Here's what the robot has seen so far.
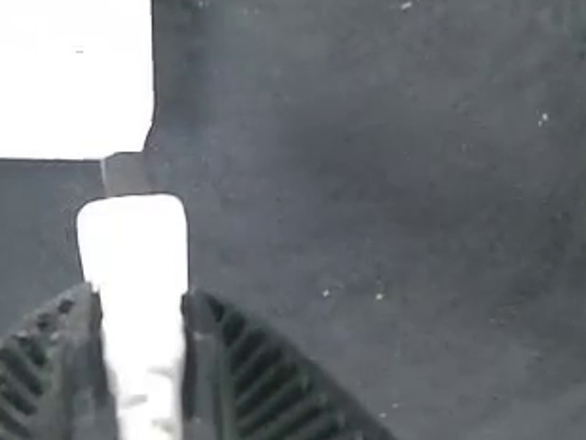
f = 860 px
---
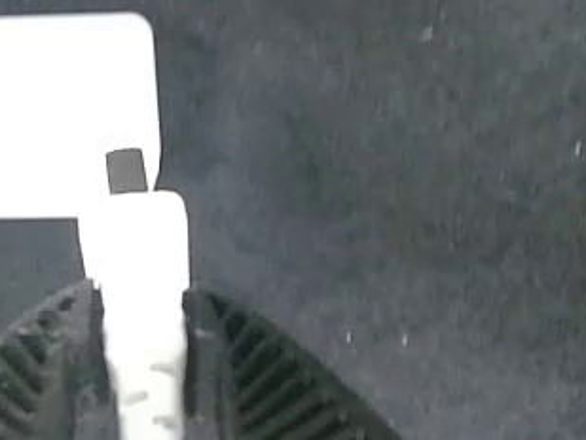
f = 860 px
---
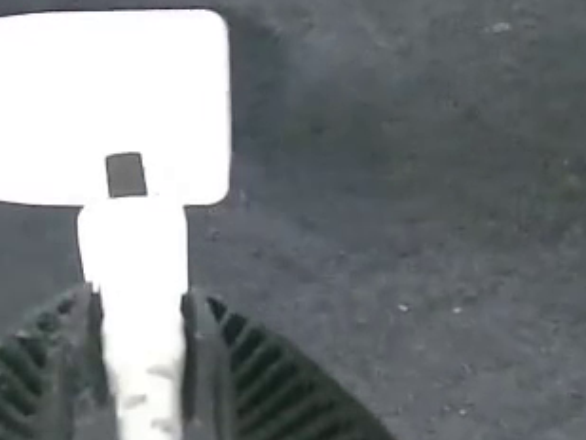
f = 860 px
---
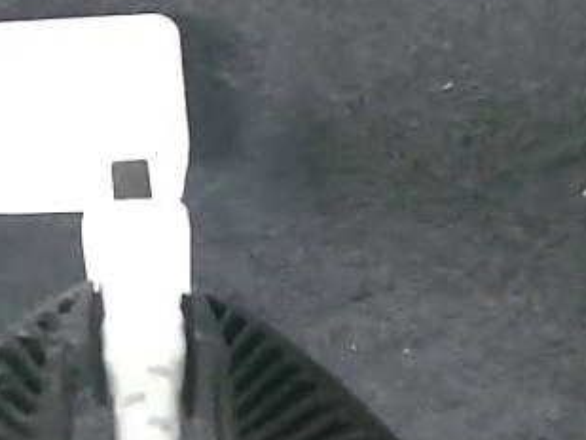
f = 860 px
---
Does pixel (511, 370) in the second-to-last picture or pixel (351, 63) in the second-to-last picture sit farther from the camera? pixel (511, 370) in the second-to-last picture
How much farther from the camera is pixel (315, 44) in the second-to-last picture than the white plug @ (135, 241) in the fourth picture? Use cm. 2
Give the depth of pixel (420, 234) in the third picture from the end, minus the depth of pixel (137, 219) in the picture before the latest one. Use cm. 4
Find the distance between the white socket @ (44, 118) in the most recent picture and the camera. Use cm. 14
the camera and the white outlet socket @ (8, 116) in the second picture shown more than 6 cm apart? yes
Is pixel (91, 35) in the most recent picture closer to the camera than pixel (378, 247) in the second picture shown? yes
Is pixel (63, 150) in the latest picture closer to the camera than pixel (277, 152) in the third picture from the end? yes
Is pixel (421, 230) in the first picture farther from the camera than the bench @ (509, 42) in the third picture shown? yes
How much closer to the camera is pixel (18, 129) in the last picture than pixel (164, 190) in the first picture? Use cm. 4
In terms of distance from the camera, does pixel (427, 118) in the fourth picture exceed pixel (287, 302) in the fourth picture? no
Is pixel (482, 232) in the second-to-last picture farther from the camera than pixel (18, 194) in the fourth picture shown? yes
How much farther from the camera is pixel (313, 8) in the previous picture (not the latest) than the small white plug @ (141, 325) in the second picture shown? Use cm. 2
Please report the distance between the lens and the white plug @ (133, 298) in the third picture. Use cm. 13
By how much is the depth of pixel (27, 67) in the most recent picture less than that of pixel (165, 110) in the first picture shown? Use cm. 3
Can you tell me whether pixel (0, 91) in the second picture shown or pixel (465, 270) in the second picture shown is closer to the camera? pixel (0, 91) in the second picture shown
